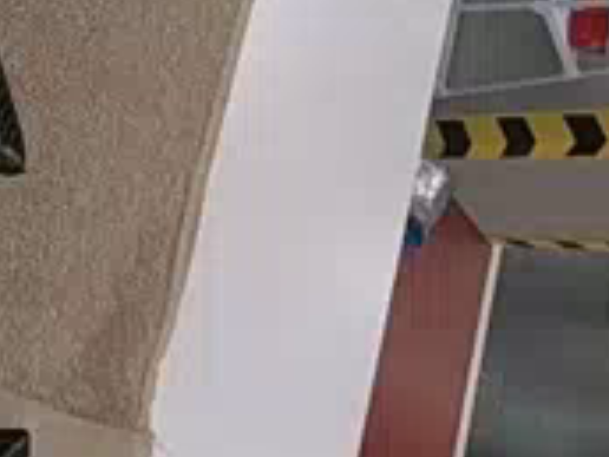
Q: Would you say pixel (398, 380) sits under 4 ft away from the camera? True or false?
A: false
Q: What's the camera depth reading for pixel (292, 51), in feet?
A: 1.1
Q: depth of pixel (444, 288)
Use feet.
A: 8.7
